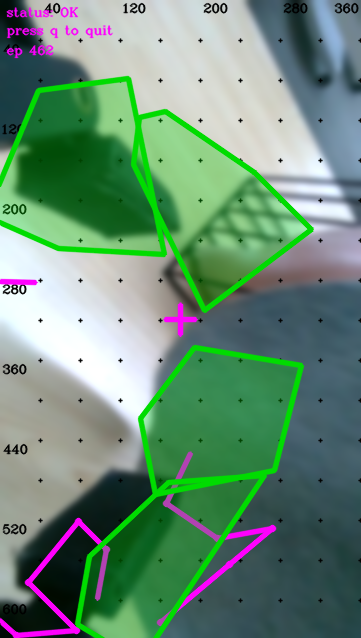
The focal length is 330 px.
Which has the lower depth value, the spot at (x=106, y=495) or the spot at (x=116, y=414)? The spot at (x=106, y=495)
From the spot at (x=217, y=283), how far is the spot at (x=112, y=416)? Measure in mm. 128 millimeters
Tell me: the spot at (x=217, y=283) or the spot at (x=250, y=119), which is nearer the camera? The spot at (x=217, y=283)
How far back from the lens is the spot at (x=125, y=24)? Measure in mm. 267 millimeters
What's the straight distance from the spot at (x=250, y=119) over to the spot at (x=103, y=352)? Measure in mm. 296 millimeters
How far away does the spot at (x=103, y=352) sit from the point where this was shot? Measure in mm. 241 millimeters
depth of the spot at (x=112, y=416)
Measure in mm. 242 millimeters
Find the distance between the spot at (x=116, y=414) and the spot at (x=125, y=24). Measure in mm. 315 millimeters
